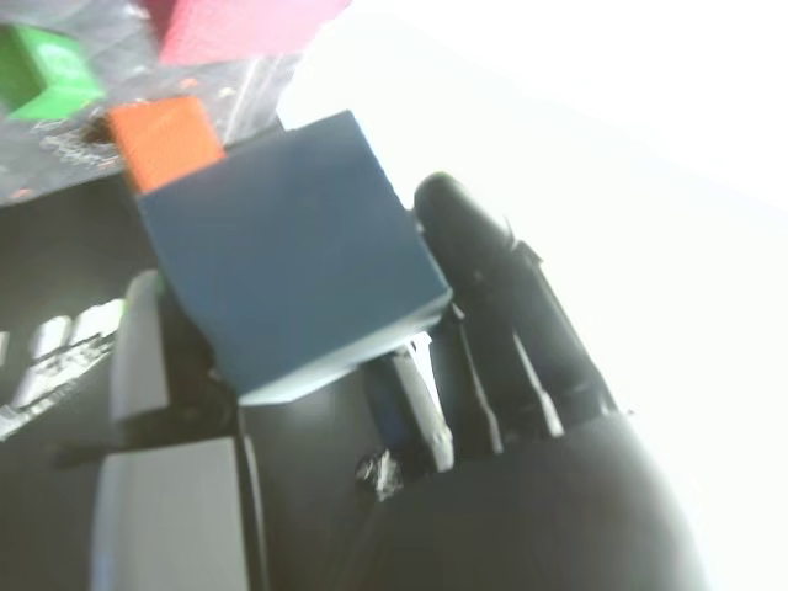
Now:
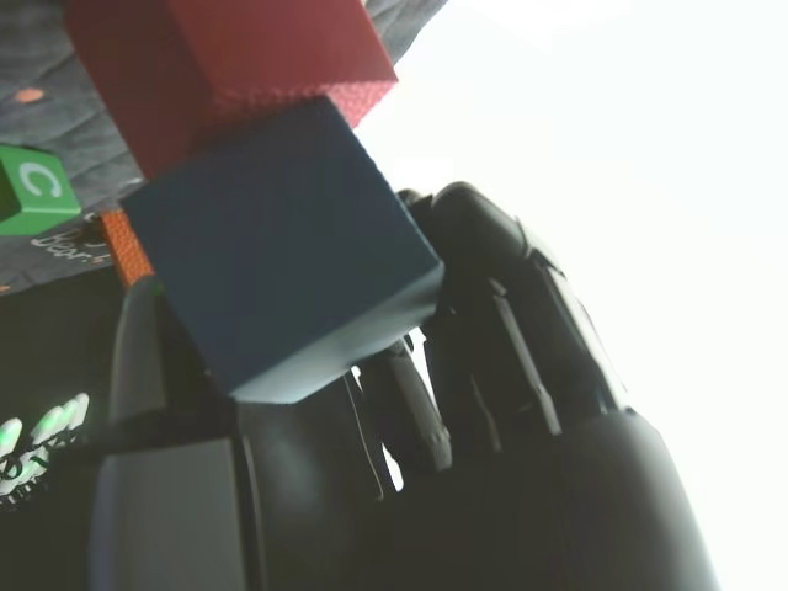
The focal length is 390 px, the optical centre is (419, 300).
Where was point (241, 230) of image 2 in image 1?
moved
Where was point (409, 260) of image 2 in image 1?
moved
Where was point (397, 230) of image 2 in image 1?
moved
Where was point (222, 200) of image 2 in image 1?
moved
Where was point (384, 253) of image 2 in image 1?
moved
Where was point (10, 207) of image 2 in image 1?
[37, 85]
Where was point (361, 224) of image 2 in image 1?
moved
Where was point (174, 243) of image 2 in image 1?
moved
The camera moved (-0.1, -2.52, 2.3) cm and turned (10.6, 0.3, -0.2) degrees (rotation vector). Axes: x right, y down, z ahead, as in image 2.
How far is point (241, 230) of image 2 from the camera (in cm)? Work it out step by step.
Match in image 1: it moved, so can't triangulate
Estimated depth ≈ 8.8 cm
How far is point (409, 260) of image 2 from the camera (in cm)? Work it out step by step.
Match in image 1: it moved, so can't triangulate
Estimated depth ≈ 8.9 cm
